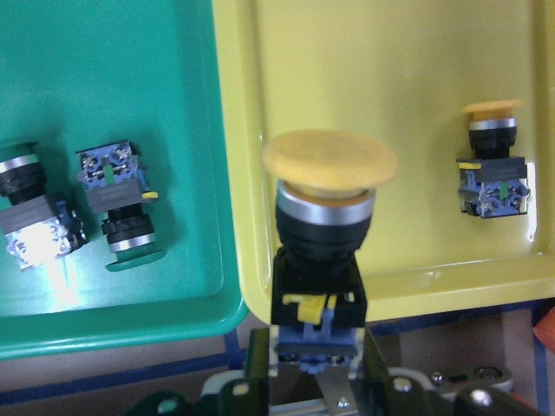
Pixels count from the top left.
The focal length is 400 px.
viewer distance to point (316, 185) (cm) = 10.9
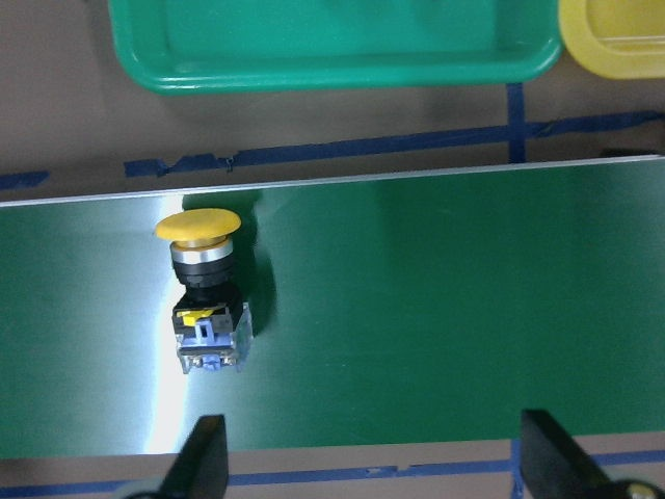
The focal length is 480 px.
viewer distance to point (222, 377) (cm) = 26.9
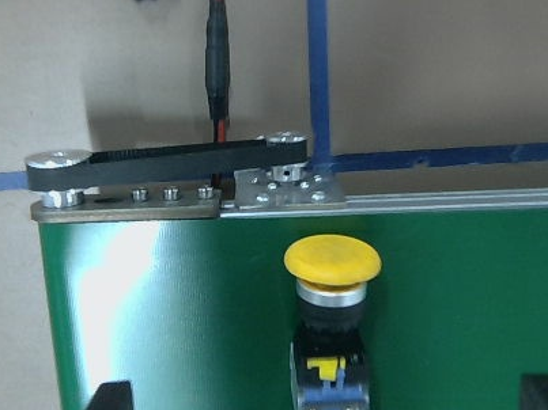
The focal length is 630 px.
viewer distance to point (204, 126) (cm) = 33.0
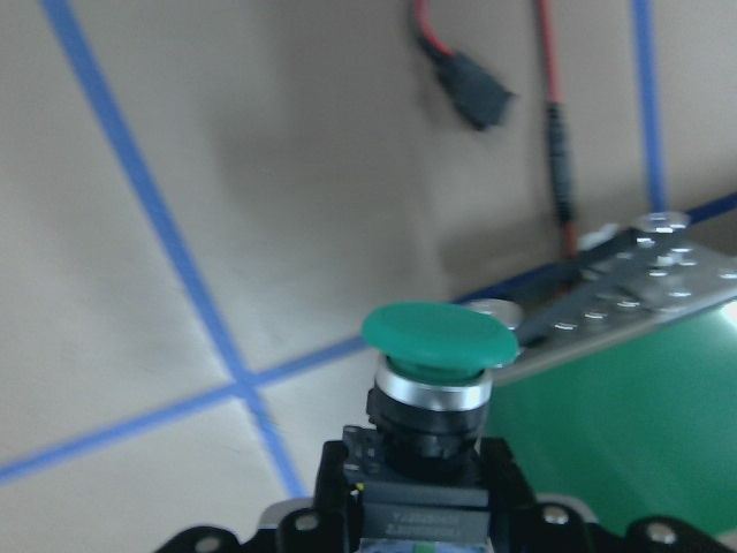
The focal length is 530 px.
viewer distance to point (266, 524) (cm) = 11.9
